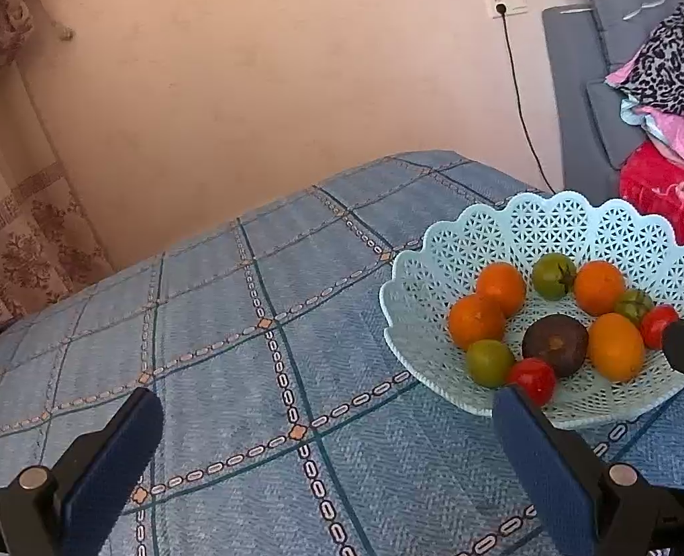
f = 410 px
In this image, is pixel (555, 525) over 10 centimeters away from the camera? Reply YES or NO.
NO.

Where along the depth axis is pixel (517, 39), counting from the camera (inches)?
Around 47.0 inches.

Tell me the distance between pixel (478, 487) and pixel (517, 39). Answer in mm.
Around 1491 millimeters.

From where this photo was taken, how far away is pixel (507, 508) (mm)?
Around 175 millimeters.

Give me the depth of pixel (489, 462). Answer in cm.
Around 20.1 centimeters.

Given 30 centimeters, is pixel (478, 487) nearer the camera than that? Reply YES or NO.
YES.

